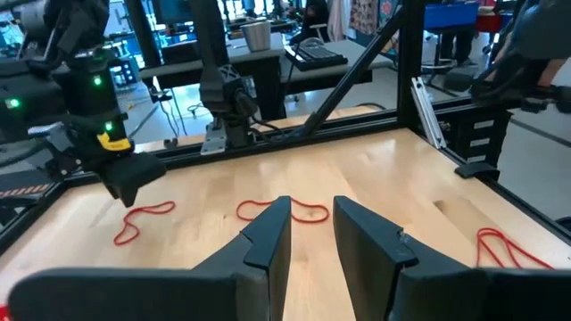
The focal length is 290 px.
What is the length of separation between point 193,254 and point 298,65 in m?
0.706

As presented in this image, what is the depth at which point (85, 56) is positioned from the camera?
0.326 meters

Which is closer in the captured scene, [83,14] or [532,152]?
[83,14]

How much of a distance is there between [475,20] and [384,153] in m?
3.474

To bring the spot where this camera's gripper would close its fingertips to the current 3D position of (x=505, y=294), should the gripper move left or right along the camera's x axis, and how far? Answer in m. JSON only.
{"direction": "right", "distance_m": 0.016}

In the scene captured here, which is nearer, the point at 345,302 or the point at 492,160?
the point at 345,302

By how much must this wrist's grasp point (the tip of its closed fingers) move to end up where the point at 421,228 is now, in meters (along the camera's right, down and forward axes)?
(0.157, 0.062, 0.249)

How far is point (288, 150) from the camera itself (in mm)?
600

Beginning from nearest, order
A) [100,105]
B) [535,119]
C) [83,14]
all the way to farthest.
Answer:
[83,14], [100,105], [535,119]

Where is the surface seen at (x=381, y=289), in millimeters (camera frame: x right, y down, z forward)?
(22, 30, 67)

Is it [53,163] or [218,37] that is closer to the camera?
[53,163]

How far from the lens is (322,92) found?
991 mm

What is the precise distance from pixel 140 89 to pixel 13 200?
5.187 meters

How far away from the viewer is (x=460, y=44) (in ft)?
10.492

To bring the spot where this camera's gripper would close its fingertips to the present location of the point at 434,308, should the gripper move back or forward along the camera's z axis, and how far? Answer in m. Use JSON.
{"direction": "back", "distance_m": 0.062}

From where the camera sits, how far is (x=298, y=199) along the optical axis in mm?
449

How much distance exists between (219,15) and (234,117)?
0.183 m

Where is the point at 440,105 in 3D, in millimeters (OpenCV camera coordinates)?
(345, -131, 651)

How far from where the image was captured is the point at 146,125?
3.540m

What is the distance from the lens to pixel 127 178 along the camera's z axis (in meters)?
0.355

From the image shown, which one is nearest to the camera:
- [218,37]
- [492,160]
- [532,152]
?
[218,37]

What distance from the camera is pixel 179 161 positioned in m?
0.592

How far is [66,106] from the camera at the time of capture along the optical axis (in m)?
0.335

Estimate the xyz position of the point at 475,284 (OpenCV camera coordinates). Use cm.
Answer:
(2.5, 1.6, 3.8)

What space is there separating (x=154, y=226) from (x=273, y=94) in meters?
0.590

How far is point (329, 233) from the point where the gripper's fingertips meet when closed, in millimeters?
278

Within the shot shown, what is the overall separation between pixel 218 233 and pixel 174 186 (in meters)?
0.179
